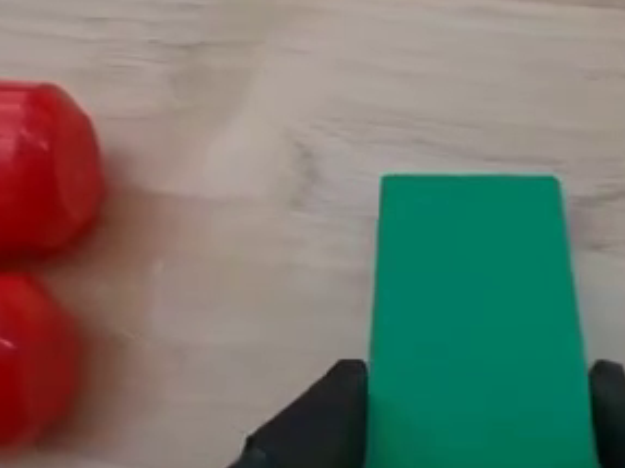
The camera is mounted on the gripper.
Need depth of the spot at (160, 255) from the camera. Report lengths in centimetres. 11.4 centimetres
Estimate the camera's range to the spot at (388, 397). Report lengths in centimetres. 8.8 centimetres
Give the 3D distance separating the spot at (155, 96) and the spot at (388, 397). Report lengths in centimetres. 6.5 centimetres
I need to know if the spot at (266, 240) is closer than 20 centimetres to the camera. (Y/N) Y
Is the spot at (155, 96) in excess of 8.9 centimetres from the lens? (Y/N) Y
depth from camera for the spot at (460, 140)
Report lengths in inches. 4.3 inches
